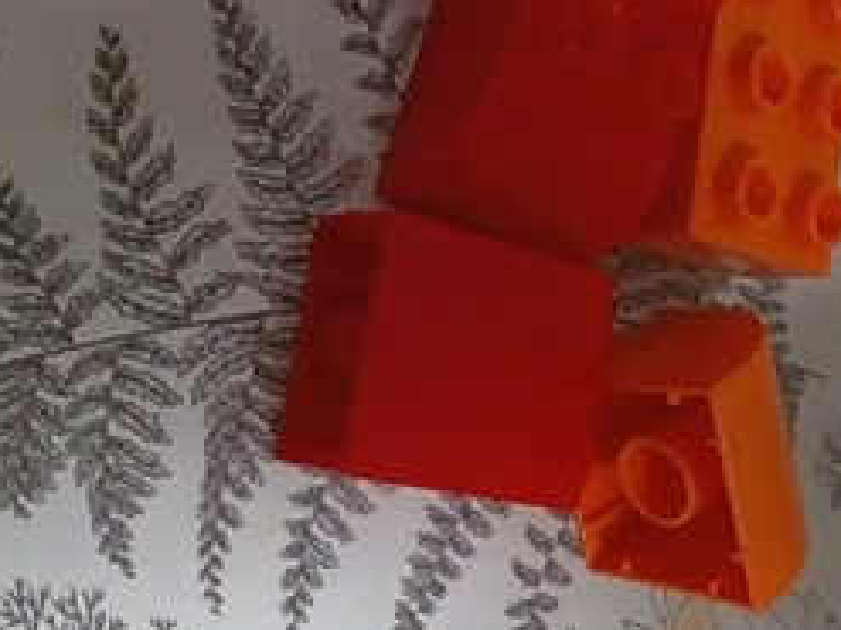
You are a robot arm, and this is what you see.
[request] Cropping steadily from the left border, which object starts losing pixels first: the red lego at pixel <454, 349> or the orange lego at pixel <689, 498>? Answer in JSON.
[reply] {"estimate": "the red lego"}
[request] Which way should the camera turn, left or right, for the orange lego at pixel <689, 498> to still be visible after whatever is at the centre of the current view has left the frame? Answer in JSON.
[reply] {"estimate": "right"}
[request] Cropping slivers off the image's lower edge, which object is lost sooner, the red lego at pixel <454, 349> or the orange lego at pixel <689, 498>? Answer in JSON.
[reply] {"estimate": "the orange lego"}
